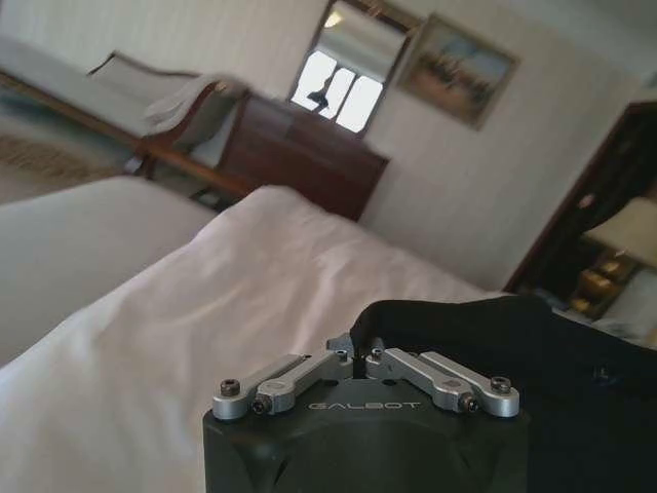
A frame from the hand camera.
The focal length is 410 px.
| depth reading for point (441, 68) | 10.1 ft |
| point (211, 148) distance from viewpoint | 10.4 ft |
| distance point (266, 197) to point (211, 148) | 6.9 ft |
